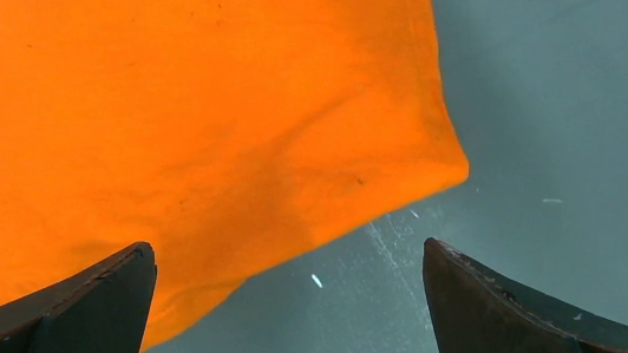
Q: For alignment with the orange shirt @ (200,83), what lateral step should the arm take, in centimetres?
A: left 4.5
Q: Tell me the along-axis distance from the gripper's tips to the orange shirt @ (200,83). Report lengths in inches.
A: 4.5
